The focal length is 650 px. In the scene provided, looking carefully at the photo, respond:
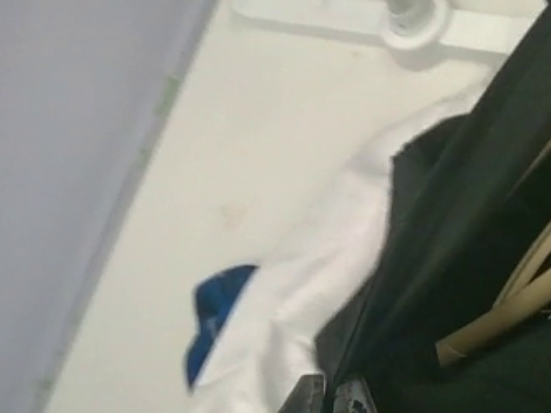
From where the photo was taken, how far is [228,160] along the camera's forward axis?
586 millimetres

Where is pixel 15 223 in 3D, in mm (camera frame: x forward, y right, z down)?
(598, -223, 17)

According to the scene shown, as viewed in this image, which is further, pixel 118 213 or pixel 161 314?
pixel 118 213

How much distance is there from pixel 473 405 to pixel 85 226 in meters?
0.550

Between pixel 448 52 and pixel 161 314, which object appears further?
pixel 161 314

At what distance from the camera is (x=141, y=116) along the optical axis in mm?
664

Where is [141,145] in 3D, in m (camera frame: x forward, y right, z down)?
(0.661, -0.127, -0.057)

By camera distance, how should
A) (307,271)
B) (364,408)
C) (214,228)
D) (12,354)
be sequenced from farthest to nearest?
(12,354) → (214,228) → (307,271) → (364,408)

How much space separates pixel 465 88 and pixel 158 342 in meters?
0.329

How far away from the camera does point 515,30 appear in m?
0.451

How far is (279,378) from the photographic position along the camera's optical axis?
374 millimetres

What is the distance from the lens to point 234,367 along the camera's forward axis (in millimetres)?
403

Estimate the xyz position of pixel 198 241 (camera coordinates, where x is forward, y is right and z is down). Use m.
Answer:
(0.576, -0.065, 0.032)

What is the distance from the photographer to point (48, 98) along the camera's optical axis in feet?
1.945

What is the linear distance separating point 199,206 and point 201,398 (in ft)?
0.709

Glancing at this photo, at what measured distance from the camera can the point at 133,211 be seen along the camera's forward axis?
0.631 m

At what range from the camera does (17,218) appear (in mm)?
598

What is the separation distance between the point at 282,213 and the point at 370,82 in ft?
0.416

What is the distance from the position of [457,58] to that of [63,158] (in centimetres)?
35.6

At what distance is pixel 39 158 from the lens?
599 mm

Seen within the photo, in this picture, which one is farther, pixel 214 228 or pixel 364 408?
pixel 214 228

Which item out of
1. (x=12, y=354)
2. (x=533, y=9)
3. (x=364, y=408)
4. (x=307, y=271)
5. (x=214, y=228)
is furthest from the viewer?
(x=12, y=354)

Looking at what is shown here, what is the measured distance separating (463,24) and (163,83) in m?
0.313
